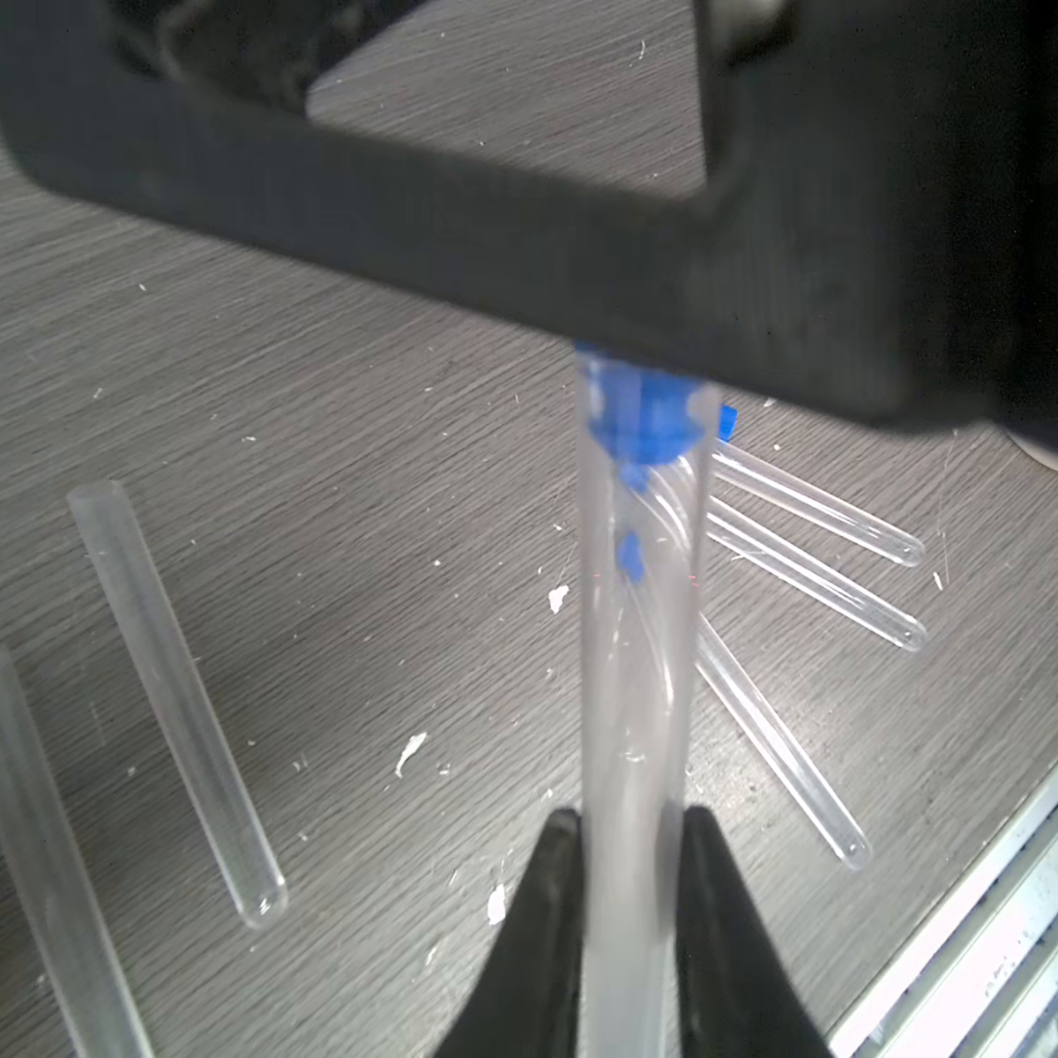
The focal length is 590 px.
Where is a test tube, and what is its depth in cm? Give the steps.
Position in the image: (101, 504)
Endpoints: (91, 484), (271, 923)
Size in pixels = √((271 - 91)² + (923 - 484)²) = 474 px
True size ≈ 15.5 cm
Depth = focal length × true size / size in pixels = 590 × 15.5 / 474 = 19.3 cm
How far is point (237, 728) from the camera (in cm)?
20.5
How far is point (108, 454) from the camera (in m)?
0.213
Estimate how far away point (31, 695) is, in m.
0.193
